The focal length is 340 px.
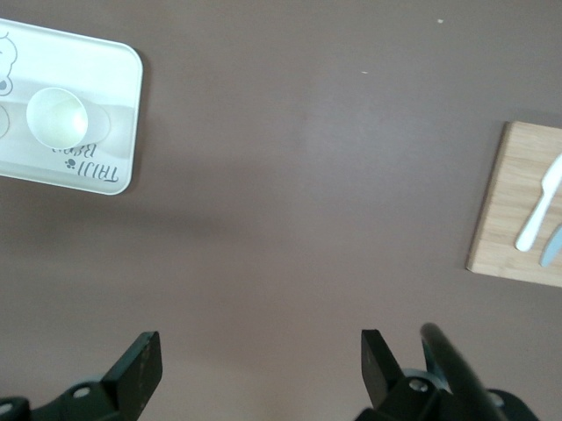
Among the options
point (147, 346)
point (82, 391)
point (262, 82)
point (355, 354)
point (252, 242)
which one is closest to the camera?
point (82, 391)

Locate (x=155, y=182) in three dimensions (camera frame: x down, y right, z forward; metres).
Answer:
(-0.045, -0.197, 0.524)

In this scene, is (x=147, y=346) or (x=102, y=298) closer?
(x=147, y=346)

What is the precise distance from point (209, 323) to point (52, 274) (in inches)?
10.57

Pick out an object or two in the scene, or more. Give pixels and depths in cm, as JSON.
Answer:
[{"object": "tray", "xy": [105, 175], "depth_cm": 52.0}]

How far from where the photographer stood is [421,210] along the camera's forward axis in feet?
1.747

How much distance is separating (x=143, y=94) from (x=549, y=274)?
0.693 meters

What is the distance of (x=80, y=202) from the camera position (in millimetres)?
529

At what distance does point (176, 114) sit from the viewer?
0.506 meters

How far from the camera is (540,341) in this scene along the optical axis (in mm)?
573

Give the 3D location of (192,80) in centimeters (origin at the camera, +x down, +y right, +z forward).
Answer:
(-19.4, -13.3, 49.7)

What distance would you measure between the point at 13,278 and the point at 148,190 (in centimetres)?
27.4

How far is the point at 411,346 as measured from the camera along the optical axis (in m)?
0.574

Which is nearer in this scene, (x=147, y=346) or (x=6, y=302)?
(x=147, y=346)

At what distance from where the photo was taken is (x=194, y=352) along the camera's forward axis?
575mm

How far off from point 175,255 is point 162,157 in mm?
156

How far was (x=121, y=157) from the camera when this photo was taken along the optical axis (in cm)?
51.5

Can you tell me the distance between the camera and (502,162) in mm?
508
